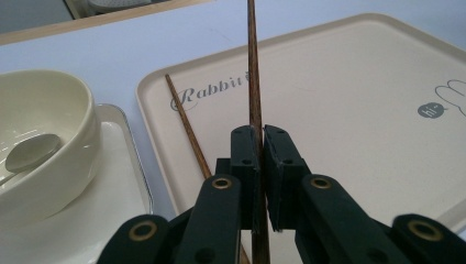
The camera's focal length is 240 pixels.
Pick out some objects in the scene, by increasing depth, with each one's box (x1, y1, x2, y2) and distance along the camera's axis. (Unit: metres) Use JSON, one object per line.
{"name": "white tray", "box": [0, 105, 152, 264], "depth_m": 0.187}
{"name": "metal spoon", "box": [0, 134, 60, 186], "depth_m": 0.188}
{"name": "white bowl", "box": [0, 70, 101, 230], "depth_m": 0.192}
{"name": "beige rectangular tray", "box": [136, 14, 466, 263], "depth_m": 0.249}

